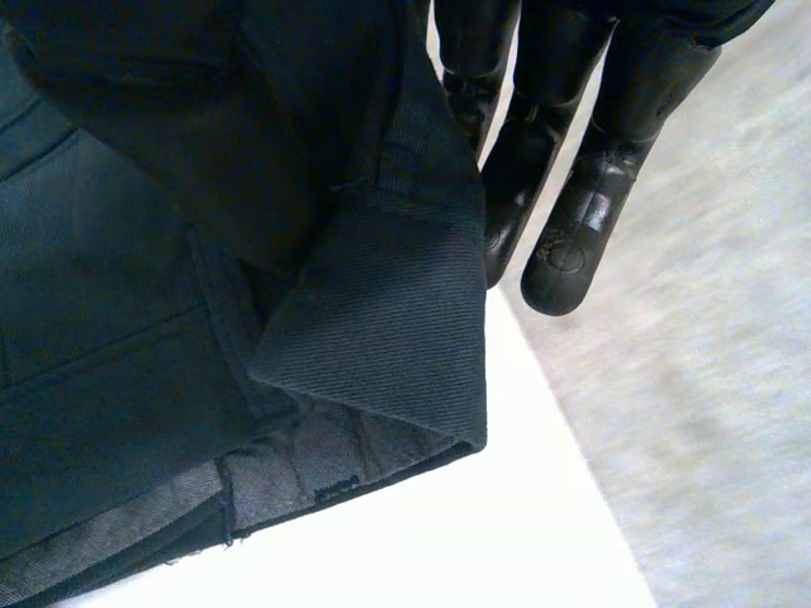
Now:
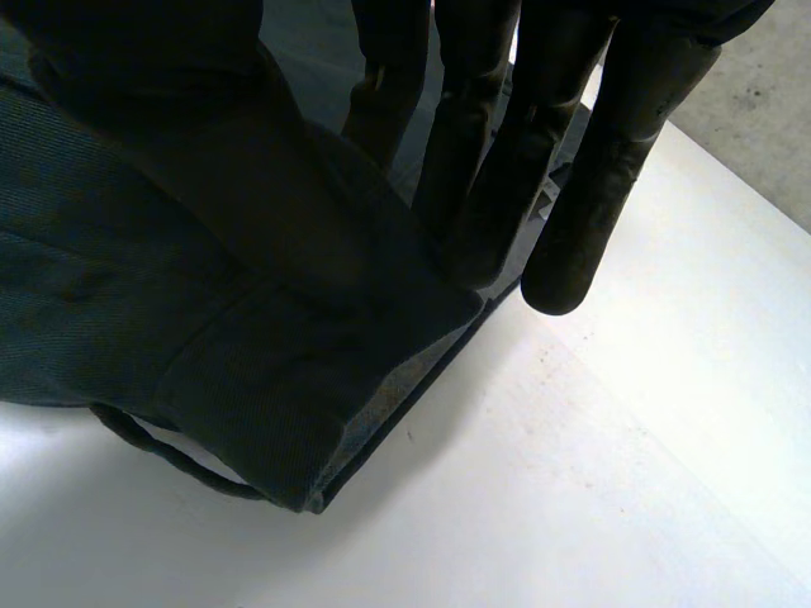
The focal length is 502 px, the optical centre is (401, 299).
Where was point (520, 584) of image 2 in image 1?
out of view
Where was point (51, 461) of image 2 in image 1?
out of view
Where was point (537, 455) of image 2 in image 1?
out of view
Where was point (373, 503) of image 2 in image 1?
out of view
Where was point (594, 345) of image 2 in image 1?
[237, 575]
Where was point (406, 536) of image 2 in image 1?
out of view
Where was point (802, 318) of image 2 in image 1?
[498, 546]
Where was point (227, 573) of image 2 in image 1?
out of view
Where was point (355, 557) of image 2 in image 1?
out of view
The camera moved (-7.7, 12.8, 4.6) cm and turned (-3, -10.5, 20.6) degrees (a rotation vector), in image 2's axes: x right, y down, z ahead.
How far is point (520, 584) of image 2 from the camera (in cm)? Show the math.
Match in image 1: out of view, so can't triangulate
Estimated depth ≈ 15.0 cm
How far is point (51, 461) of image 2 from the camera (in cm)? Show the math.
Match in image 1: out of view, so can't triangulate
Estimated depth ≈ 12.3 cm
